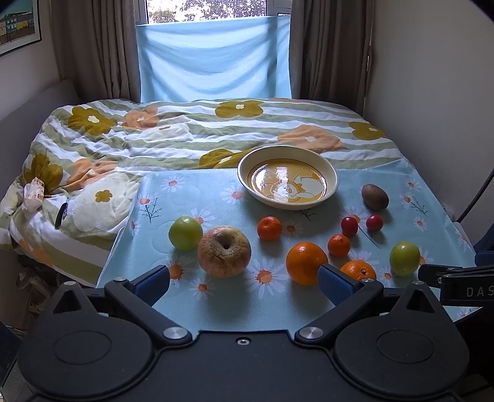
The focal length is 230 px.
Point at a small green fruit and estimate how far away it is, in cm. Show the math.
Position in the image: (186, 231)
Edge pixels: (176, 248), (194, 219)
Size in pixels = sqrt((194 - 176)^2 + (248 - 219)^2) = 34 px
True size: about 5.1 cm
Depth = focal length * true size / size in pixels = 230 * 5.1 / 34 = 34.5 cm
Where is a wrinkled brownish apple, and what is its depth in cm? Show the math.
Position in the image: (223, 249)
Edge pixels: (205, 233), (242, 270)
Size in pixels = sqrt((242 - 205)^2 + (270 - 233)^2) = 52 px
True size: about 6.7 cm
Depth = focal length * true size / size in pixels = 230 * 6.7 / 52 = 29.6 cm
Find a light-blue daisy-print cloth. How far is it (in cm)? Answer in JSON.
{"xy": [261, 299], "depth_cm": 29.4}
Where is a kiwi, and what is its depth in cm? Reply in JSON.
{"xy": [374, 197], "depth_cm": 39.0}
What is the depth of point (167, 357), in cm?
5.1
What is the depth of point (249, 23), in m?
1.17
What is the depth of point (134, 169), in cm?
84.6
